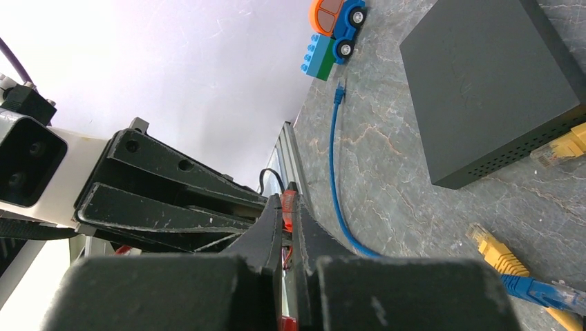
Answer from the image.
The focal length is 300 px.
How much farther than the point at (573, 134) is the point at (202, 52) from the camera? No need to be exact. The point at (202, 52) is 465 mm farther back.
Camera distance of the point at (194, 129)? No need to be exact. It's 728 mm away.
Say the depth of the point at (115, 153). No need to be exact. It's 174 mm away.
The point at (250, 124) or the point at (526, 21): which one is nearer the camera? The point at (526, 21) is nearer.
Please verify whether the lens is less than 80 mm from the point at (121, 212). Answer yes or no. No
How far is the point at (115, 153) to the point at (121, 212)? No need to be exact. ~35 mm
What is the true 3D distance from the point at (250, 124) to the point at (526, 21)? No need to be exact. My estimate is 613 mm.
